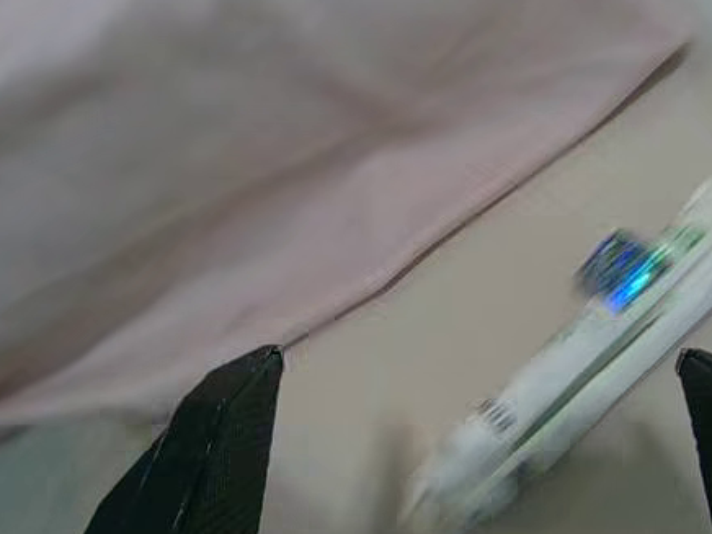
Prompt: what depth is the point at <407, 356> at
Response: 228 mm

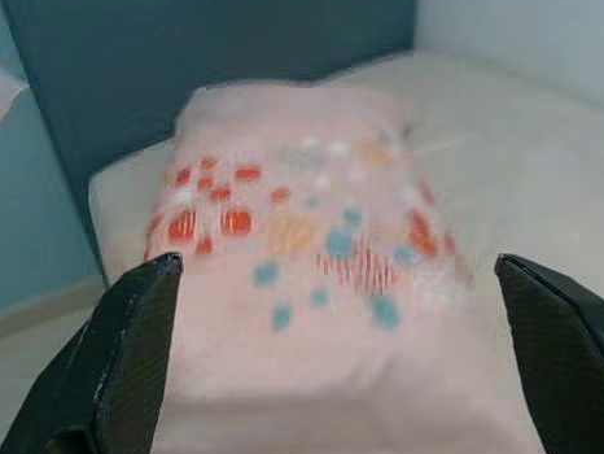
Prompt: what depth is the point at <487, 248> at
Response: 674 mm

